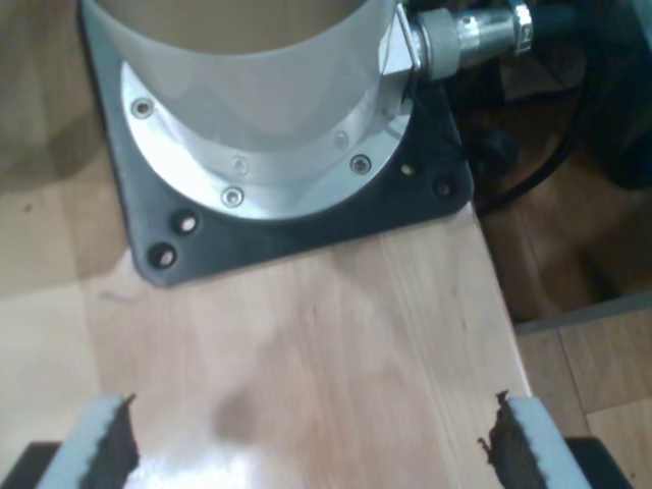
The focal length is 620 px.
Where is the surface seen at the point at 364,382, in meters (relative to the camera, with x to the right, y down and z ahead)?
(0.015, 0.055, 0.255)

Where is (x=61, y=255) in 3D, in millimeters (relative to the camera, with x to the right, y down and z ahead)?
(-112, 2, 263)

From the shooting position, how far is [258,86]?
6.60 inches

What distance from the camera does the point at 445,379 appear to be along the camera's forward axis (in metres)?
0.255

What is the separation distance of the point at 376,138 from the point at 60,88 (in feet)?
0.465

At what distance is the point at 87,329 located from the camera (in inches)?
10.16

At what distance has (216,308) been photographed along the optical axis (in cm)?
26.0

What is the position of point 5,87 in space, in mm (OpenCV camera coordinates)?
(-142, -72, 277)

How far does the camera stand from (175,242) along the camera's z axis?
0.259m

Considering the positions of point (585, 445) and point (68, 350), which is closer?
point (585, 445)

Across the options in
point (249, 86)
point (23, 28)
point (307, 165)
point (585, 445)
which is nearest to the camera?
point (585, 445)

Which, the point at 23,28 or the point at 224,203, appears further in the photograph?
the point at 23,28

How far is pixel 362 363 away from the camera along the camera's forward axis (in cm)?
25.6

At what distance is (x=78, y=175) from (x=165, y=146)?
44 mm

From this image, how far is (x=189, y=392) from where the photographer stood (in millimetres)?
254

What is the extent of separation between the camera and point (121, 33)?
0.521ft

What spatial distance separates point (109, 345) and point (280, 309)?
0.234 ft

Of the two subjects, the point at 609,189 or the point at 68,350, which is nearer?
the point at 68,350

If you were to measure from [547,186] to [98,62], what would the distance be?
0.881 metres

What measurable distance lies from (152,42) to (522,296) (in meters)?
0.914

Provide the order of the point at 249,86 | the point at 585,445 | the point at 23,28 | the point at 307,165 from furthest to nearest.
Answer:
the point at 23,28, the point at 307,165, the point at 249,86, the point at 585,445

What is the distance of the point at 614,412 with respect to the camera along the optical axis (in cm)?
95.5

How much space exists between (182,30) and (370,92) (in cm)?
9.5
